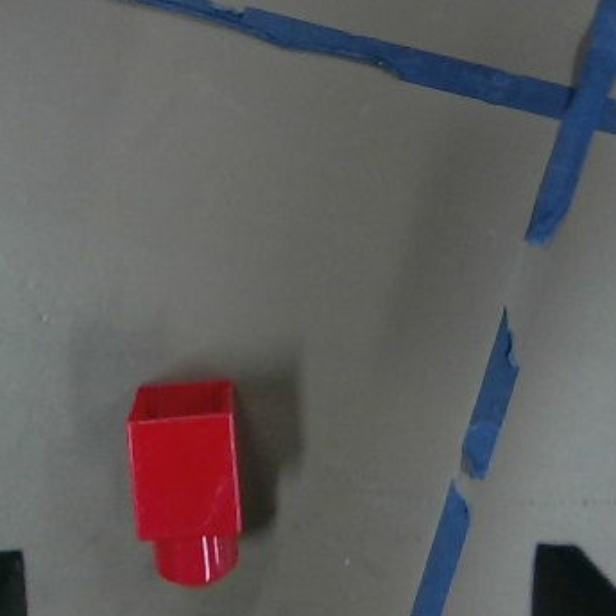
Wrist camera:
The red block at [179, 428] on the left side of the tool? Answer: Yes
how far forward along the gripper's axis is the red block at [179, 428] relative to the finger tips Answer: 8 cm
